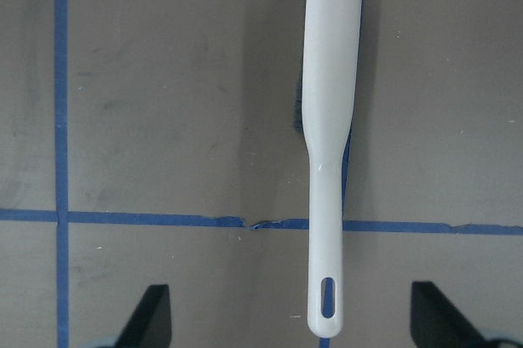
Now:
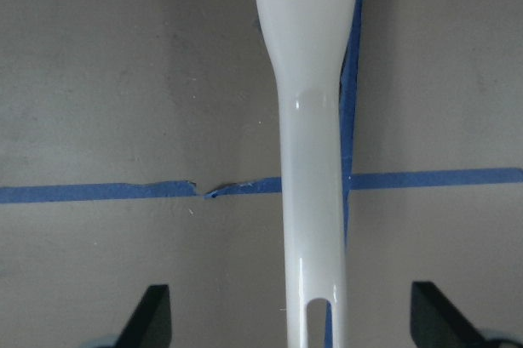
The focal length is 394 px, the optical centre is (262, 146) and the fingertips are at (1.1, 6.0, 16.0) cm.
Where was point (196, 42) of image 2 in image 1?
[257, 133]
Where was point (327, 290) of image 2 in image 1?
[333, 274]
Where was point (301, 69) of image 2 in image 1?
[324, 151]
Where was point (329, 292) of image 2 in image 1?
[334, 276]
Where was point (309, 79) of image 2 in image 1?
[329, 155]
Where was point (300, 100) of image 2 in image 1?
[322, 168]
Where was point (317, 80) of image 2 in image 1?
[332, 158]
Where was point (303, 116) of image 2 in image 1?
[324, 177]
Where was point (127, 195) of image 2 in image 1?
[200, 223]
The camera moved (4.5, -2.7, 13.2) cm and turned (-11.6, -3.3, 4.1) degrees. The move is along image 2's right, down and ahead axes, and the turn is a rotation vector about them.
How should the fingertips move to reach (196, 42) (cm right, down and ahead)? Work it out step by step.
Same point in image 1: (257, 133)
Lens distortion: small
Without the rotation = (257, 133) rotated by (11.6, 3.3, -4.1) degrees = (276, 51)
Disparity in x = 276 − 196 = 80 px
Pixels from centre = 276 − 262 = 14 px
Depth = (focal length × move right − pixels from centre × move ahead) ÷ disparity = (394 × 4.5 − 14 × 13.2) ÷ 80 = (1773 − 184.8) ÷ 80 = 1588.2 ÷ 80 = 19.9 cm
Right of the camera = (x − centre x) × depth ÷ focal length = (196 − 262) × 19.9 ÷ 394 = -3.3 cm
Down from the camera = (y − centre y) × depth ÷ focal length = (42 − 146) × 19.9 ÷ 394 = -5.3 cm
Offset = (right, down, depth) − fingertips = (-3.3, -5.3, 19.9) − (1.1, 6.0, 16.0) = (-4.4, -11.3, 3.9) cm
Is that point where the fingertips would close? no
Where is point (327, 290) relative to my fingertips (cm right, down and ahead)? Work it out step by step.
Same point in image 1: (333, 274)
Lens distortion: small
Without the rotation = (333, 274) rotated by (11.6, 3.3, -4.1) degrees = (359, 185)
Disparity in y = 185 − 290 = -105 px
Pixels from centre = 185 − 146 = 39 px
Depth = (focal length × move down − pixels from centre × move ahead) ÷ disparity = (394 × (-2.7) − 39 × 13.2) ÷ (-105) = (-1063.8 − 514.8) ÷ (-105) = -1578.6 ÷ (-105) = 15.0 cm
Right of the camera = (x − centre x) × depth ÷ focal length = (327 − 262) × 15.0 ÷ 394 = 2.5 cm
Down from the camera = (y − centre y) × depth ÷ focal length = (290 − 146) × 15.0 ÷ 394 = 5.5 cm
Offset = (right, down, depth) − fingertips = (2.5, 5.5, 15.0) − (1.1, 6.0, 16.0) = (1.4, -0.5, -1.0) cm
Is that point where the fingertips would close? yes
